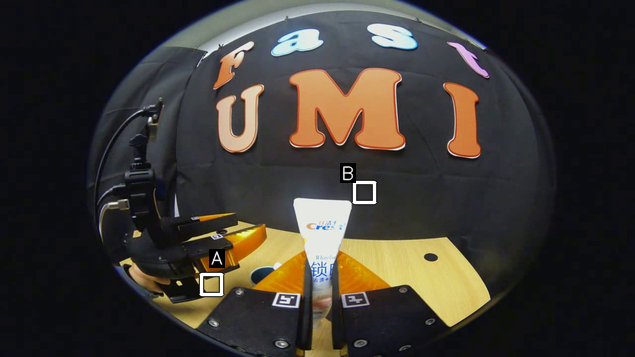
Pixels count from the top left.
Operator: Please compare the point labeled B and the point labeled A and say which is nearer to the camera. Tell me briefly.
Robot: The closer one is the point labeled A.
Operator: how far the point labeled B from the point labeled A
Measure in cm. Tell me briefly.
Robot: The distance is about 57.6 cm.
